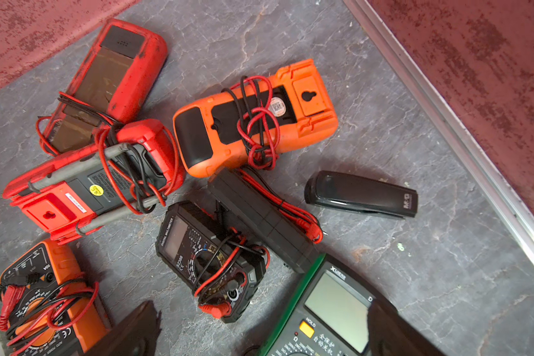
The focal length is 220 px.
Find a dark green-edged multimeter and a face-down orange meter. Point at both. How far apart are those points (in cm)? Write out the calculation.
Dark green-edged multimeter: at (315, 351), depth: about 19.7 cm
Face-down orange meter: at (209, 128), depth: about 22.1 cm
Difference across the image: about 22.0 cm
Depth difference = 22.1 - 19.7 = 2.4 cm
Total distance = sqrt(difference across the image^2 + depth difference^2) = sqrt(22.0^2 + 2.4^2) = 22.1 cm
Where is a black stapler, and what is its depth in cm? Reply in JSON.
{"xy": [336, 190], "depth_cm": 20.4}
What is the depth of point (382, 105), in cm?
25.8
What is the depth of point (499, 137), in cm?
25.4
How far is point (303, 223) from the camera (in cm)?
20.7
